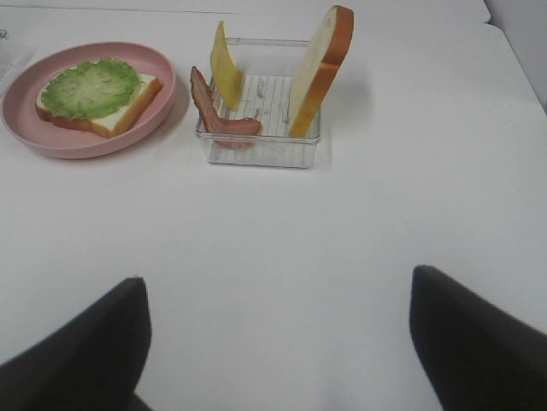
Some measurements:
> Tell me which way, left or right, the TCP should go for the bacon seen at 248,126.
left
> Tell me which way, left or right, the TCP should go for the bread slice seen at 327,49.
right
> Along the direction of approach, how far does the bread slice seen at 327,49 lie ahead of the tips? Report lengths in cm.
34.2 cm
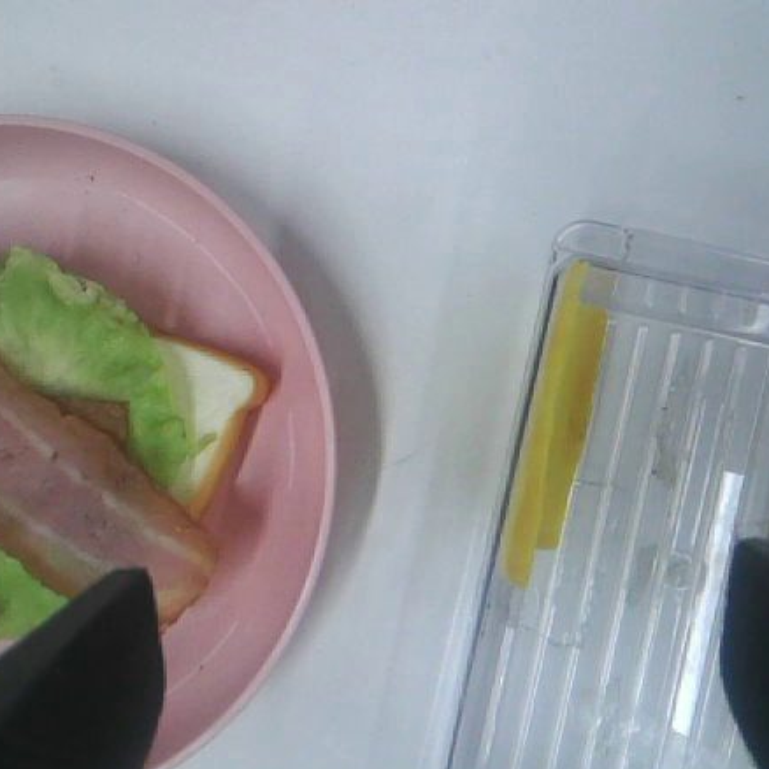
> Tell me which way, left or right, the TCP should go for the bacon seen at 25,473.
left
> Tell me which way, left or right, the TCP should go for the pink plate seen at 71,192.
left
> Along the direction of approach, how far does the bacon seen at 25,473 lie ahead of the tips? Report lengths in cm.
13.7 cm
